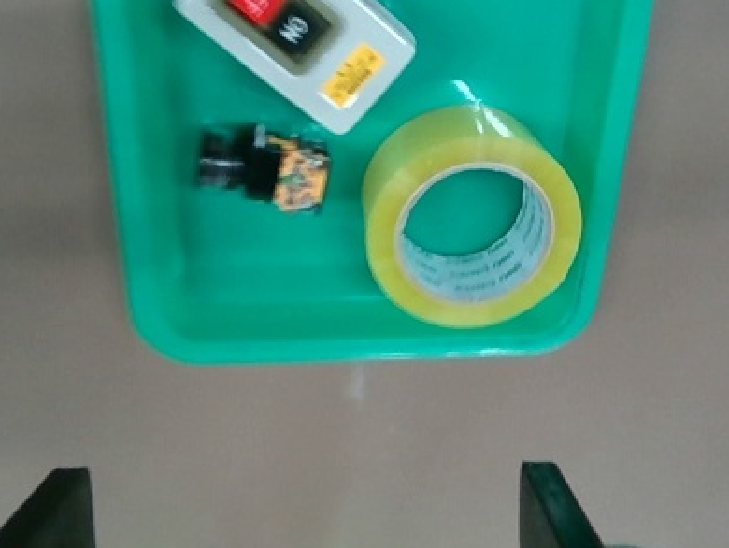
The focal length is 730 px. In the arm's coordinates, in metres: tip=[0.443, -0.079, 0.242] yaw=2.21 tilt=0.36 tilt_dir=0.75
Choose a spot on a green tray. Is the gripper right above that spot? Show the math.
Green tray: at (529, 28)
Where the gripper would land: (315, 132)
Error right in the image ≈ 0.109 m
Error up in the image ≈ 0.049 m
Image right, in the arm's axes = (cos(yaw), sin(yaw)) = (cos(2.21), sin(2.21)) = (-0.597, 0.803)
Image up, in the arm's axes = (-sin(yaw), cos(yaw)) = (-0.803, -0.597)
Move = error right * image right + error up * image up = 0.109 * (-0.597, 0.803) + 0.049 * (-0.803, -0.597) = (-0.104, 0.058) m
New position = tip + move = (0.443, -0.079) + (-0.104, 0.058) = (0.339, -0.021) m
Length of the move = sqrt((-0.104)^2 + 0.058^2) = 0.119 m
Lined up (within 0.02 m)? 0.119 >= 0.02, so no
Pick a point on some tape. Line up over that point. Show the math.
Tape: at (492, 285)
Where the gripper would land: (315, 132)
Error right in the image ≈ 0.090 m
Error up in the image ≈ -0.077 m
Image right, in the arm's axes = (cos(yaw), sin(yaw)) = (cos(2.21), sin(2.21)) = (-0.597, 0.803)
Image up, in the arm's axes = (-sin(yaw), cos(yaw)) = (-0.803, -0.597)
Move = error right * image right + error up * image up = 0.090 * (-0.597, 0.803) + (-0.077) * (-0.803, -0.597) = (0.008, 0.118) m
New position = tip + move = (0.443, -0.079) + (0.008, 0.118) = (0.451, 0.039) m
Length of the move = sqrt(0.008^2 + 0.118^2) = 0.118 m
Already lined up (within 0.02 m)? 0.118 >= 0.02, so no
